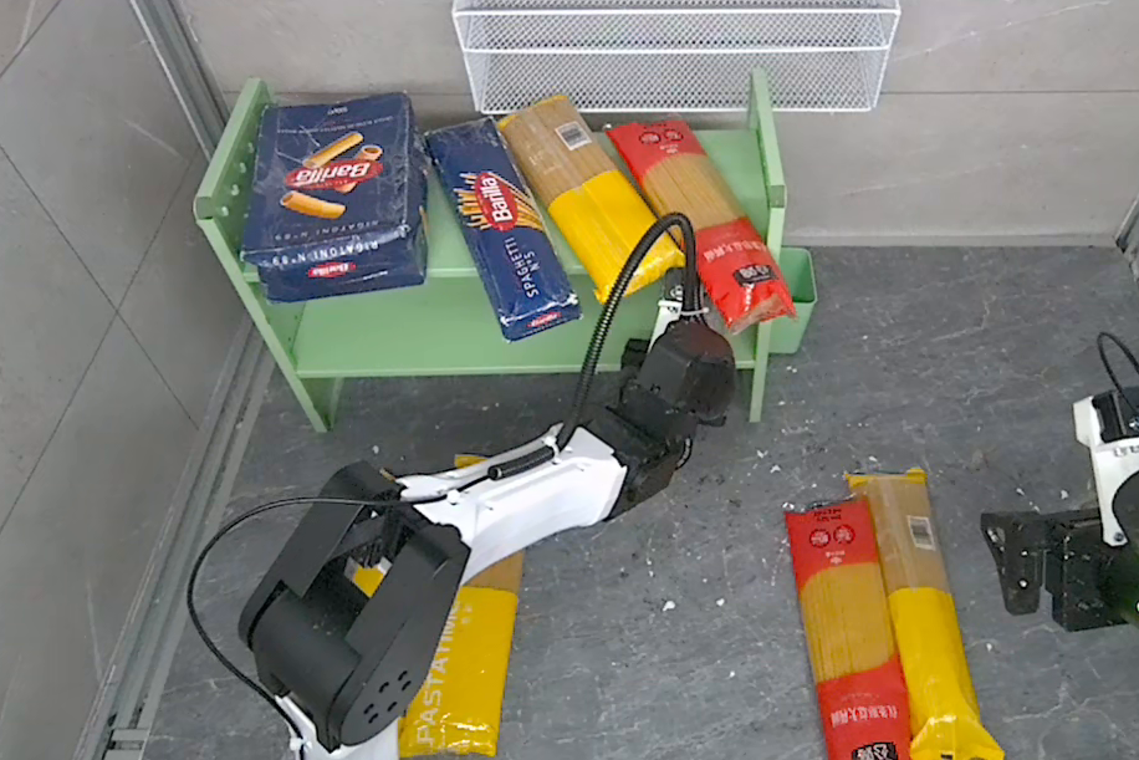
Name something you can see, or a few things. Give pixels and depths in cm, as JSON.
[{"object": "white wire mesh basket", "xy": [526, 45], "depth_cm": 95.2}]
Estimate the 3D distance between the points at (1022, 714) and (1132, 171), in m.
0.710
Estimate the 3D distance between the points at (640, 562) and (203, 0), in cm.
77.2
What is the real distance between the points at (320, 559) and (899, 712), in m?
0.559
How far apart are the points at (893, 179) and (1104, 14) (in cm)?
30.5
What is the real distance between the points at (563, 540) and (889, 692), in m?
0.353
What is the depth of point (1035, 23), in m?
1.018
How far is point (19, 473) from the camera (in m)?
0.797
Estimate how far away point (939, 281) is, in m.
1.187
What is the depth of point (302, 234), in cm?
77.3
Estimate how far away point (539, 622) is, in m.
0.903
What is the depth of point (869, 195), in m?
1.204
